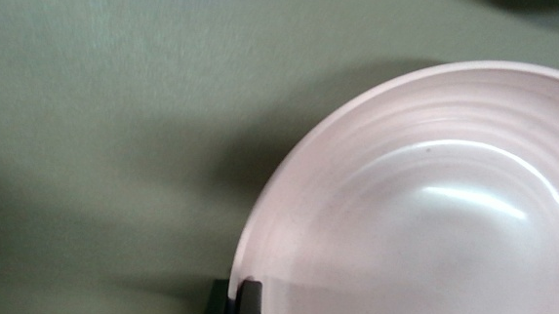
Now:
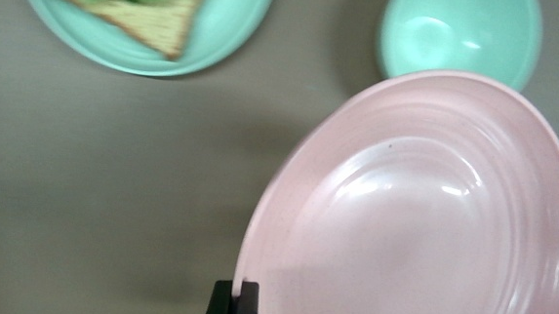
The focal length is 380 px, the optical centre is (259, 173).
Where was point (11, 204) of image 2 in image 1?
[178, 222]
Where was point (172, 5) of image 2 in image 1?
out of view
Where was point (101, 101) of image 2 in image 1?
[416, 51]
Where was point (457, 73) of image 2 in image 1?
moved
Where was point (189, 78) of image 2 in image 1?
out of view
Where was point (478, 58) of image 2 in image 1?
out of view
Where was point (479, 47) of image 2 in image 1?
out of view
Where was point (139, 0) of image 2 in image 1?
out of view
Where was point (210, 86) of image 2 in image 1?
out of view
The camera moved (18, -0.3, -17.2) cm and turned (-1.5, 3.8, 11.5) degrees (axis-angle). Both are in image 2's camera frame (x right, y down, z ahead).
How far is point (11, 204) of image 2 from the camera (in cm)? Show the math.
Same point in image 1: (178, 222)
Lens distortion: small
Without the rotation = (178, 222) rotated by (1.5, -3.8, -11.5) degrees = (162, 231)
Parallax in x = 162 - 11 = 151 px
Pixels from centre = 162 - 259 = -97 px
Depth = (focal length * move right - pixels from centre * move ahead) / parallax = (380 * 18 - (-97) * (-17.2)) / 151 = (6840 - 1668.4) / 151 = 5171.6 / 151 = 34.2 cm
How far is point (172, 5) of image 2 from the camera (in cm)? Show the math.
Same point in image 1: out of view, so can't triangulate
Estimated depth ~ 29.9 cm
